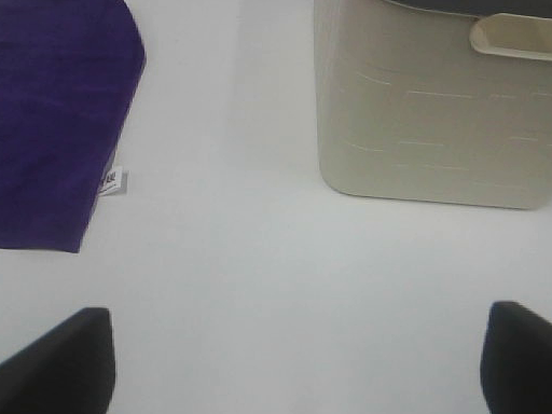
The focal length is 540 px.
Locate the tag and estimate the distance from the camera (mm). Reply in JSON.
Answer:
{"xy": [112, 180], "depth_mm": 457}

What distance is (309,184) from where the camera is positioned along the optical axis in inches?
18.62

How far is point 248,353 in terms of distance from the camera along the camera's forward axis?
1.228 feet

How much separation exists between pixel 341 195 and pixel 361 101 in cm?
11.2

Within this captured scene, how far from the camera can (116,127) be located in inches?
19.42

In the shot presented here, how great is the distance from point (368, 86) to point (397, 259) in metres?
0.145

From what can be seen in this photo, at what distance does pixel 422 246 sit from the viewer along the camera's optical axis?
441mm

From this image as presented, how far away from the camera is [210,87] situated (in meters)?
0.540

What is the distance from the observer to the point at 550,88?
34.8cm

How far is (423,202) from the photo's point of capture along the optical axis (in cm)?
47.1

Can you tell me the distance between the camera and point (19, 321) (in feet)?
1.235

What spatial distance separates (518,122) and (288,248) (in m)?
0.193

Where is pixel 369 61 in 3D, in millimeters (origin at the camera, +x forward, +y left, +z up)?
(349, -61, 94)

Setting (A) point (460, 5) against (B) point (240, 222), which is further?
(B) point (240, 222)

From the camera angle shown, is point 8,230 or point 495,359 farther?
point 8,230

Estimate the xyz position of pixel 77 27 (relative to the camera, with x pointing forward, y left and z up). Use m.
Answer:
(0.564, 0.203, 0.184)

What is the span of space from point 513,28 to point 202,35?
1.181 feet

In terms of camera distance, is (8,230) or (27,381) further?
(8,230)
